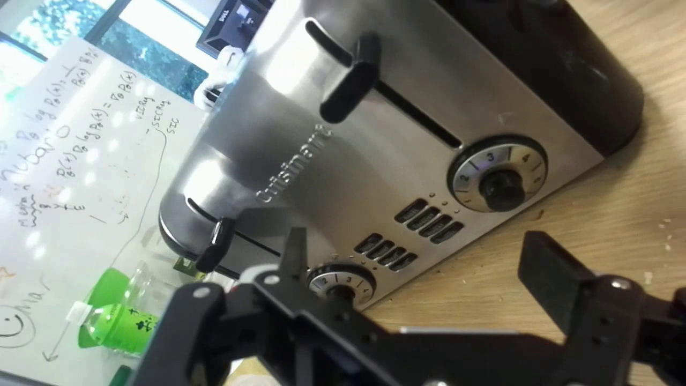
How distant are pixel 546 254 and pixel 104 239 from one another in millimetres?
855

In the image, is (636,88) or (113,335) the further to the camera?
(113,335)

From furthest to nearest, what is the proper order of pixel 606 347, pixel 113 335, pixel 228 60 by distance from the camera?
pixel 228 60, pixel 113 335, pixel 606 347

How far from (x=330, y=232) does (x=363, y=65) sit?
4.77 inches

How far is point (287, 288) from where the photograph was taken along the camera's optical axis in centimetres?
11.0

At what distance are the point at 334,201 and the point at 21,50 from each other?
10.115 ft

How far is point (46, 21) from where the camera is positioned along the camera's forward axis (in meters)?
2.656

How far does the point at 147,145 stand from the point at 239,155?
2.627 ft

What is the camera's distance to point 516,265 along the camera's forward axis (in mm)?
230

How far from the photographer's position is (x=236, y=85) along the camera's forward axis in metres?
0.205

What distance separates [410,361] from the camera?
75 millimetres

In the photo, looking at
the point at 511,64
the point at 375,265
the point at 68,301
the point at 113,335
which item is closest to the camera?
the point at 511,64

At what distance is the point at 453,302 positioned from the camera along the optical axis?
10.02 inches

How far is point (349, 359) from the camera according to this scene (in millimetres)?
81

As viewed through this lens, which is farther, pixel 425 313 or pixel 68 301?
pixel 68 301

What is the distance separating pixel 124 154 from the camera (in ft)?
2.853

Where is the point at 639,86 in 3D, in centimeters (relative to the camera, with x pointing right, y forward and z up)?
(15.0, 19.9, 5.5)

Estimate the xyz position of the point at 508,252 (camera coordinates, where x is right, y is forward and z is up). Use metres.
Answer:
(0.100, 0.238, -0.035)

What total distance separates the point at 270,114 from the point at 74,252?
75.4 centimetres

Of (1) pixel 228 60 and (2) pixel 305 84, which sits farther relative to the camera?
(1) pixel 228 60

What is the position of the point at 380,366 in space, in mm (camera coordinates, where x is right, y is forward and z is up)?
(7, 74, -32)

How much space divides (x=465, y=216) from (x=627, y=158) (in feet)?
0.283

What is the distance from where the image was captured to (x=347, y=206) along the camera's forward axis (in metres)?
0.228
